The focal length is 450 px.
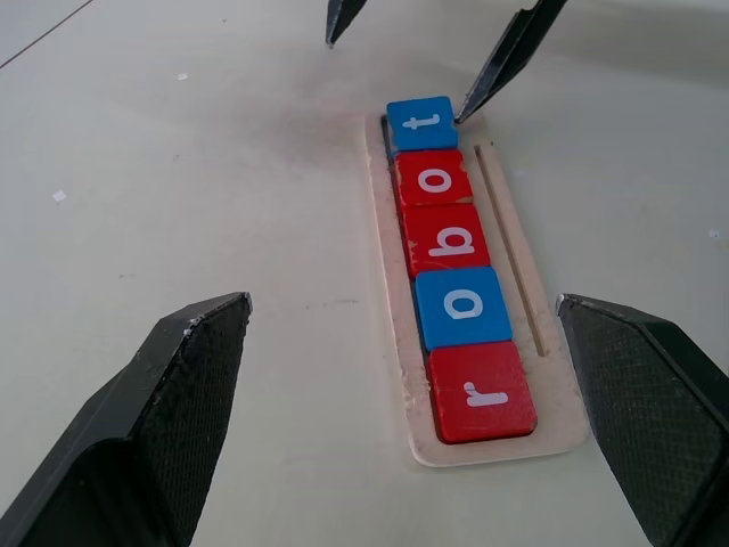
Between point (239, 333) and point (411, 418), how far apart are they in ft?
0.24

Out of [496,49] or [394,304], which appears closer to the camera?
[394,304]

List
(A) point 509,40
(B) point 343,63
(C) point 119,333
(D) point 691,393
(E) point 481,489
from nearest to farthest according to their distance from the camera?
(D) point 691,393, (E) point 481,489, (C) point 119,333, (A) point 509,40, (B) point 343,63

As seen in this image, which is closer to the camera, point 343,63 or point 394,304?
point 394,304

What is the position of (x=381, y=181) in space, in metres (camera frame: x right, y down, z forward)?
(0.008, -0.042, 0.202)

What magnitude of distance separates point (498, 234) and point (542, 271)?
0.02 meters

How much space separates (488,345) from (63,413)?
0.15 metres

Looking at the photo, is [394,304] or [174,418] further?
[394,304]

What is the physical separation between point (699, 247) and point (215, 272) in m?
0.20

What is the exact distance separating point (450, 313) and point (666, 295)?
90mm

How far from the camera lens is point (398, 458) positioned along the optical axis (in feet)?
0.47

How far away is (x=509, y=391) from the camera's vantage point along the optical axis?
0.15 metres

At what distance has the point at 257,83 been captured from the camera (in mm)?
240

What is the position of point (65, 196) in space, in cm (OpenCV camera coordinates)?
(-13.4, -3.6, 20.1)

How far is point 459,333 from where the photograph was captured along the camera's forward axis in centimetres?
15.8

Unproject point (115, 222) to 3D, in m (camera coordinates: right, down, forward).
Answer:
(-0.107, -0.023, 0.194)

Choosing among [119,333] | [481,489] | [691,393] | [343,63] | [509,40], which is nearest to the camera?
[691,393]

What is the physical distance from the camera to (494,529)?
13.4 centimetres

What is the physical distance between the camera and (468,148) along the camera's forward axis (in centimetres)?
21.2

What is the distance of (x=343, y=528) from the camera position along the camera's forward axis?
0.13m

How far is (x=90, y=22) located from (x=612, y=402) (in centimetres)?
33.1

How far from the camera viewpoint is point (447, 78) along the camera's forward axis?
0.24 metres

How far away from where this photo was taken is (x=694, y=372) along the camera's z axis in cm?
6.6
